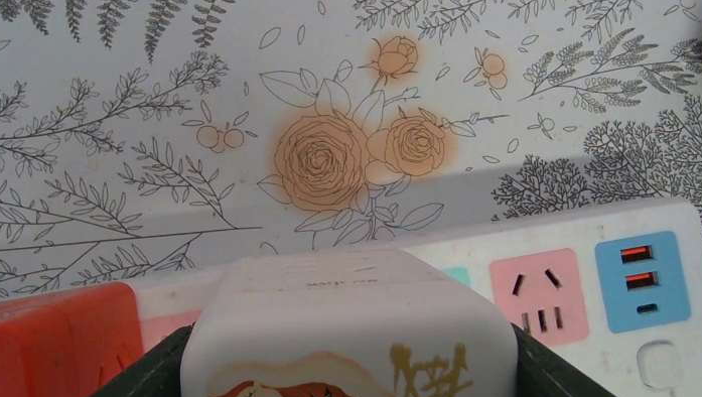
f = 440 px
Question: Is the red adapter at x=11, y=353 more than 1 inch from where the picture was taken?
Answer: yep

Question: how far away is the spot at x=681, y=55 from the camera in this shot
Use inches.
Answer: about 8.2 inches

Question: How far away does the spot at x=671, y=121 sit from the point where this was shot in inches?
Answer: about 8.1 inches

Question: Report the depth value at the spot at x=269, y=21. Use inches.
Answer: about 7.3 inches

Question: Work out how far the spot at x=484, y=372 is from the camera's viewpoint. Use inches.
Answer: about 2.9 inches

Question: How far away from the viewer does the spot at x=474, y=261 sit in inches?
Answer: about 6.2 inches

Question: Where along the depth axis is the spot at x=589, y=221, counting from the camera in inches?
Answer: about 6.5 inches

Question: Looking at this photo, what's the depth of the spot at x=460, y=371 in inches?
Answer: about 2.9 inches

